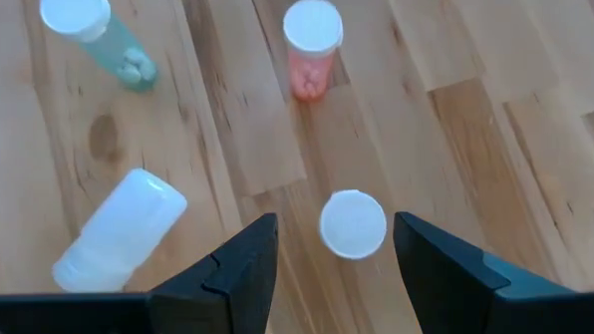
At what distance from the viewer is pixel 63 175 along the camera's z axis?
19.3 cm

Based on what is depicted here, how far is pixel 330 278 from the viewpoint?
183mm

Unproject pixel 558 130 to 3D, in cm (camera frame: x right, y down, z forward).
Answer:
(17.0, -2.4, 20.2)

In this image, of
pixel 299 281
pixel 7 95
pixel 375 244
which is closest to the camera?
pixel 375 244

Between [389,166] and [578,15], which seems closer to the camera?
[389,166]

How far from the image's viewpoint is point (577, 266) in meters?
0.185

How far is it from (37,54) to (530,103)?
1.041ft

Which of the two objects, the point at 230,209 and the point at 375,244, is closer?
the point at 375,244

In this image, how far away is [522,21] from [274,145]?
0.192m

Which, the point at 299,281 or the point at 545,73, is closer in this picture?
the point at 299,281

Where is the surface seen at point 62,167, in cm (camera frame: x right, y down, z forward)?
(-13.8, 0.1, 19.4)

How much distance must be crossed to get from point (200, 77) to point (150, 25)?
0.162 feet

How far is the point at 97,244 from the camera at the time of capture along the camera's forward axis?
0.155 metres

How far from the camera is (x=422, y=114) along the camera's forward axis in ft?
0.665

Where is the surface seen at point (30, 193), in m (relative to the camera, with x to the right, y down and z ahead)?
(-0.153, 0.016, 0.191)

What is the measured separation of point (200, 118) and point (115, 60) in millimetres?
53

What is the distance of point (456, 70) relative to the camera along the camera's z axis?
20.9 cm

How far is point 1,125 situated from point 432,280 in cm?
24.8

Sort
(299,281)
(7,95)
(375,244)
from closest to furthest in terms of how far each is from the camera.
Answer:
(375,244) < (299,281) < (7,95)

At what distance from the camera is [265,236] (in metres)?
0.085

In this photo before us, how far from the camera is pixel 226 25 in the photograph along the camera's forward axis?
21.3 centimetres

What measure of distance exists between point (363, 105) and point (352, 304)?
0.392ft

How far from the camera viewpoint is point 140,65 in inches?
7.50
